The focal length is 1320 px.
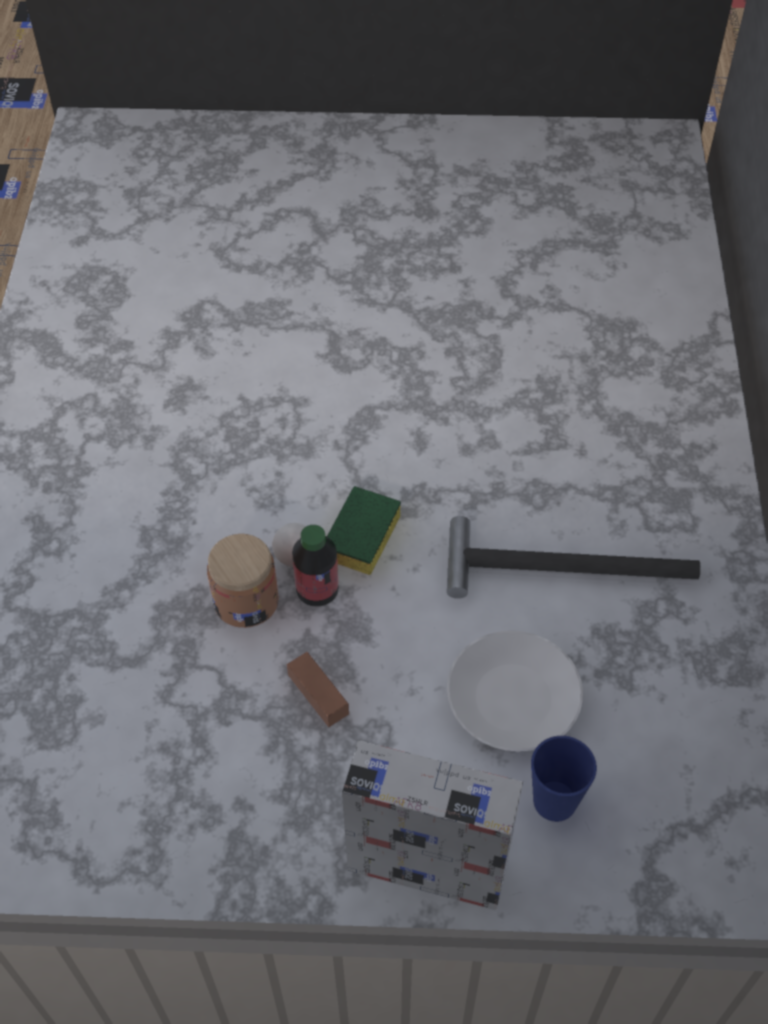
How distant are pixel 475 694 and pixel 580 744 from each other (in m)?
0.18

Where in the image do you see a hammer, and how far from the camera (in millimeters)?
(550, 562), 1673 millimeters

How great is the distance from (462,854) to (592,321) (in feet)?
2.98

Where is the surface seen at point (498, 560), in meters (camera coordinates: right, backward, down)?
(0.145, -1.676, 0.062)

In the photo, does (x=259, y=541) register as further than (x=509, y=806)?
Yes

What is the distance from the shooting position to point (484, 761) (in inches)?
60.54

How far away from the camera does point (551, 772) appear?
1.50 m

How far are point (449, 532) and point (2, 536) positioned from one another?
585 mm

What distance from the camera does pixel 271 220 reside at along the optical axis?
2.08 m

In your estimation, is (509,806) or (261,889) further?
(261,889)

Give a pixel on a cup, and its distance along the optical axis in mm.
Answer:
(561,775), 1506 mm

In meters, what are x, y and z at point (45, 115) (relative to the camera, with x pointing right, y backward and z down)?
(-0.868, -3.383, -1.017)

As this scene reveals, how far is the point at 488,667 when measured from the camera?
1.60 meters

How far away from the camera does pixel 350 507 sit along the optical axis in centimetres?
171.3

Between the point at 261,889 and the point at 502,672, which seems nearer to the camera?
the point at 261,889

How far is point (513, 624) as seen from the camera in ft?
5.40

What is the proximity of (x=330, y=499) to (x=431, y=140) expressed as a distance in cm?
75.7

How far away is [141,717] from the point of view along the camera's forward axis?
157.3 centimetres

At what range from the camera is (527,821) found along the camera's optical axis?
149.4 centimetres
